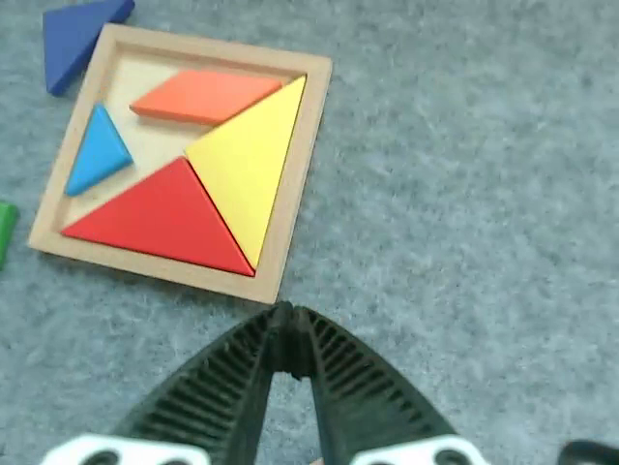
Prompt: Could you tell me how far apart the coarse grey cloth at pixel (484, 194) and point (347, 379) really are? Round it.
Response: Estimated: 13 centimetres.

Prompt: Is it point (327, 100) or point (308, 322) that's closer to the camera?
Response: point (308, 322)

Prompt: depth of the coarse grey cloth at pixel (484, 194)
Round it.
Response: It's 20 centimetres away.

Prompt: Which is nearer in depth, point (347, 379) or point (490, 32)?
Response: Point (347, 379) sits closer.

